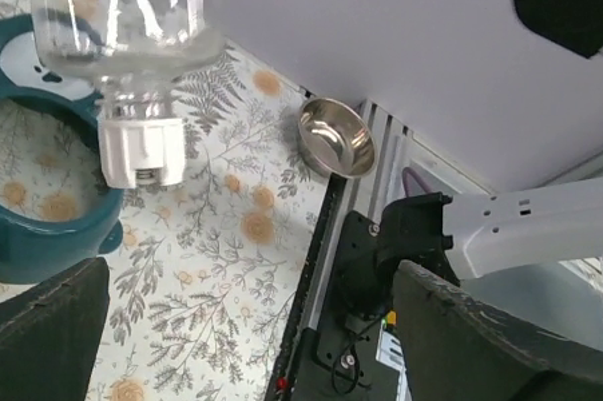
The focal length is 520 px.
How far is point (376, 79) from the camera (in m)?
0.739
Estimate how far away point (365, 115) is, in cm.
74.7
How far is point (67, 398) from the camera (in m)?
0.117
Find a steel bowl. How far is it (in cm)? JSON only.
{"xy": [336, 137], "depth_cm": 68.7}
